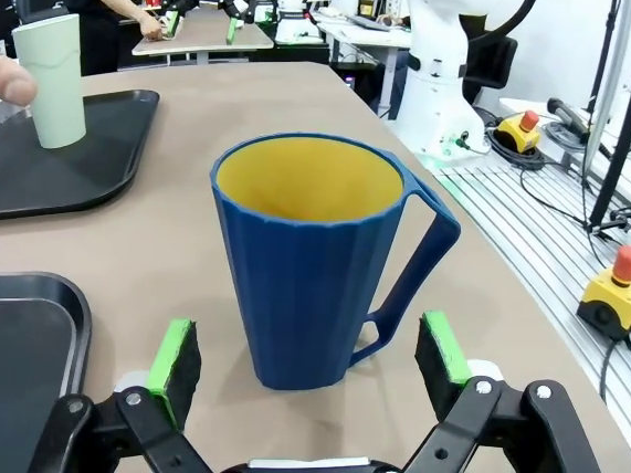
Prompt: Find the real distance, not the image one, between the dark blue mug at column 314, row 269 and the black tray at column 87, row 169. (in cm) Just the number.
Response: 34

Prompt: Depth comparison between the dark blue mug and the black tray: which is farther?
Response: black tray

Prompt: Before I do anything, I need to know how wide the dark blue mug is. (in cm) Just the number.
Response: 10

